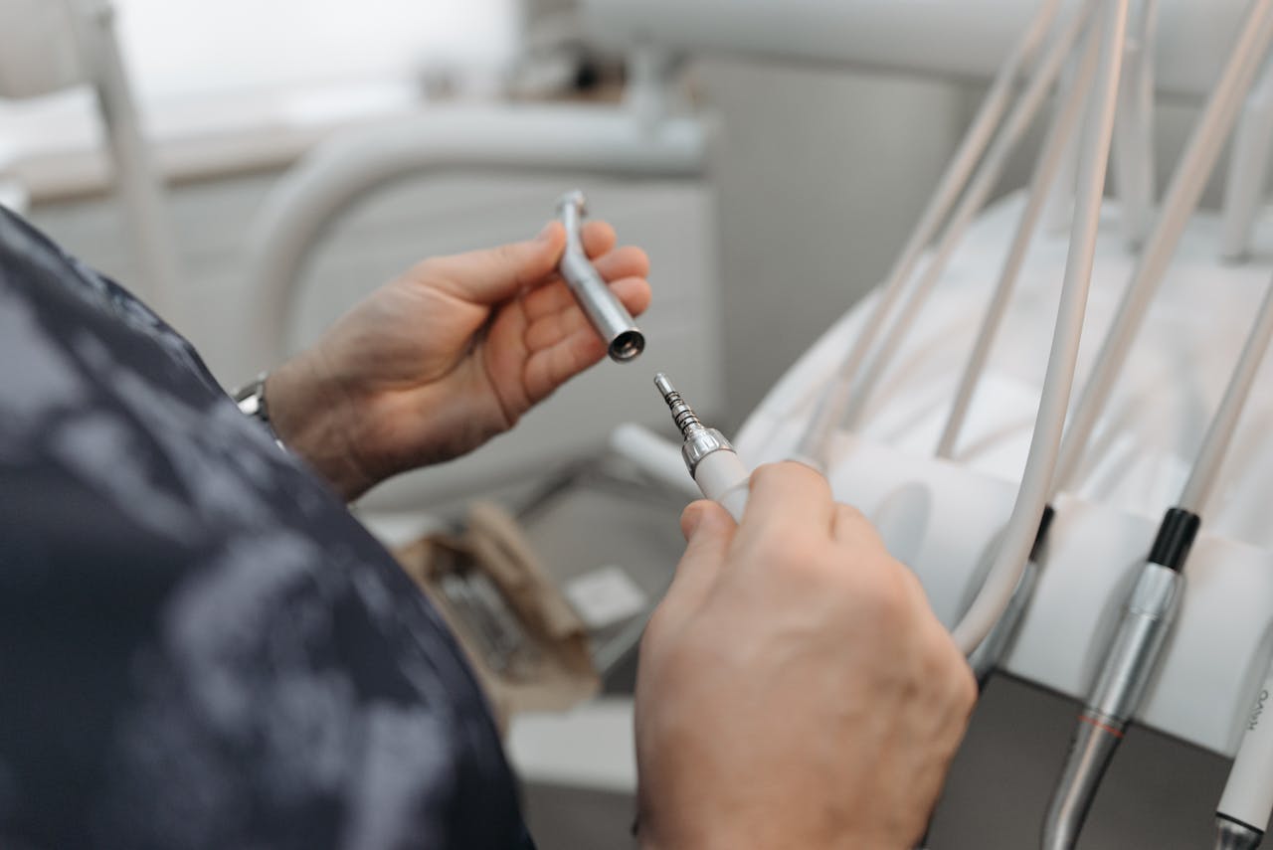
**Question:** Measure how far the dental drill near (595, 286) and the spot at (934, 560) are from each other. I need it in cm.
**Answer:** 22.4

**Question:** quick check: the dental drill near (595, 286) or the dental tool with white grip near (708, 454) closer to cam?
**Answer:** dental tool with white grip

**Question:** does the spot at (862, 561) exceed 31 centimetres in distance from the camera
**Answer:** Yes.

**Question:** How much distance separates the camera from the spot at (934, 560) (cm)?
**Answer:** 76.1

